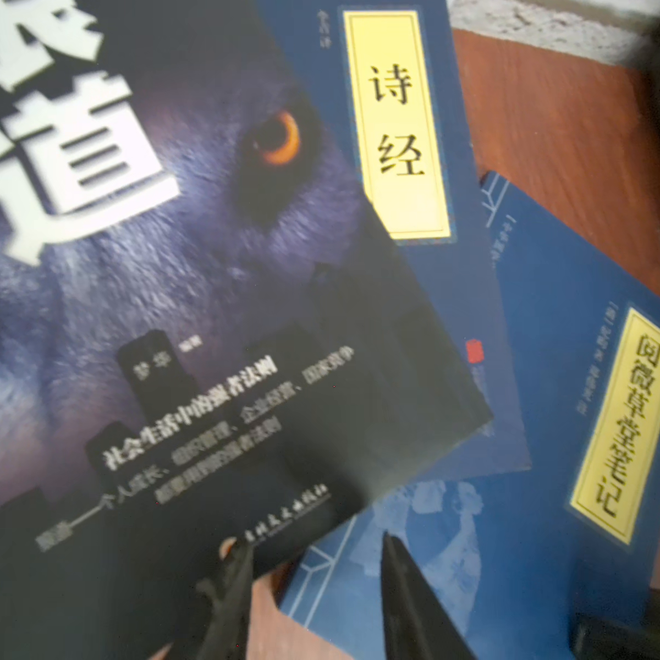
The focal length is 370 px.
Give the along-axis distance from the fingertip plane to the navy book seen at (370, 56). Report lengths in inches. 4.1 in
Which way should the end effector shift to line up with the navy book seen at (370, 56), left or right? right
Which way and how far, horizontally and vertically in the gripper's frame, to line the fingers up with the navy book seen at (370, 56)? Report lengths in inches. 0.7 in to the right; 4.5 in up
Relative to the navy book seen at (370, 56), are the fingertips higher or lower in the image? lower
